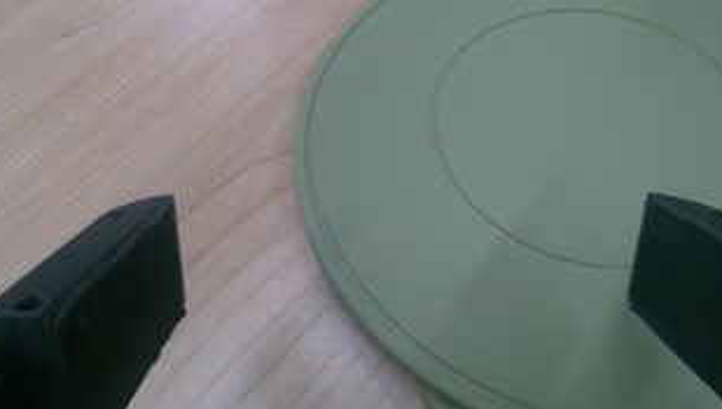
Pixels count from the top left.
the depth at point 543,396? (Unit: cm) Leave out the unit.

11.0

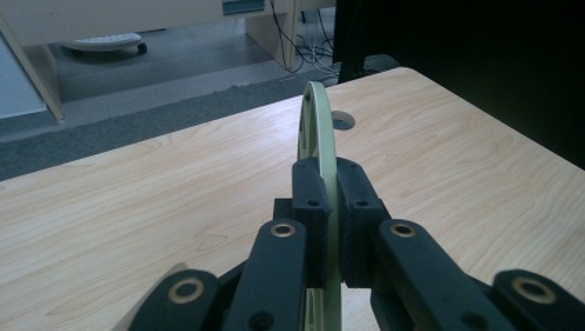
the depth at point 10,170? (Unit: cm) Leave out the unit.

105.4

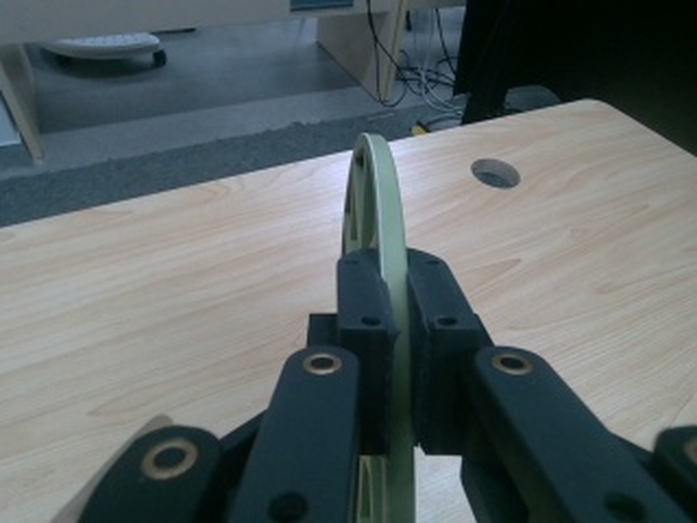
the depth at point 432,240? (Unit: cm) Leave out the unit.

39.6

